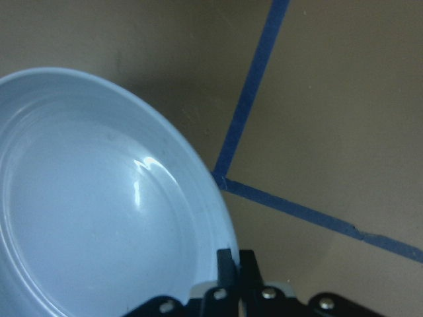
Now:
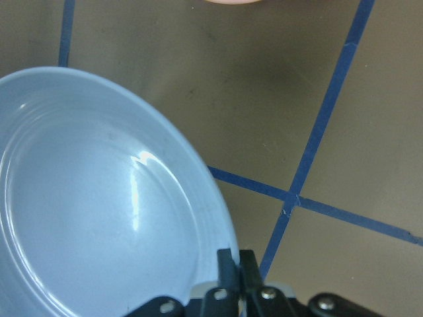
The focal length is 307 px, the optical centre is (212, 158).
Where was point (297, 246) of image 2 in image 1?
hidden
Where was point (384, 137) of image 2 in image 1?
[326, 106]
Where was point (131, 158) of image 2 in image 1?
moved
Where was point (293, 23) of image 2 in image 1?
out of view
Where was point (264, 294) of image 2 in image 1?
on the gripper
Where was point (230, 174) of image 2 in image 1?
hidden
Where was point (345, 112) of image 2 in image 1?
[280, 73]
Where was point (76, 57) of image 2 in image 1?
out of view
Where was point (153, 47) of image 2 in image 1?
out of view
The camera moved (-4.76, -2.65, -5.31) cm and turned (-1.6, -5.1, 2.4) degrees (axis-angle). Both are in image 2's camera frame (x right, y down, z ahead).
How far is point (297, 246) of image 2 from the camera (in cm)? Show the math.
Same point in image 1: hidden, so can't triangulate
Depth ≈ 28.6 cm
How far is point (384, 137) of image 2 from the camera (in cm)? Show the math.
Same point in image 1: (326, 106)
Lens distortion: small
Without the rotation = (326, 106) rotated by (1.6, 5.1, -2.4) degrees = (356, 89)
Disparity in y = 89 − 137 = -48 px
Pixels from centre = 89 − 158 = -69 px
Depth = (focal length × move down − pixels from centre × move ahead) ÷ disparity = (307 × (-2.65) − (-69) × (-5.31)) ÷ (-48) = (-813.55 − 366.39) ÷ (-48) = -1179.94 ÷ (-48) = 24.6 cm
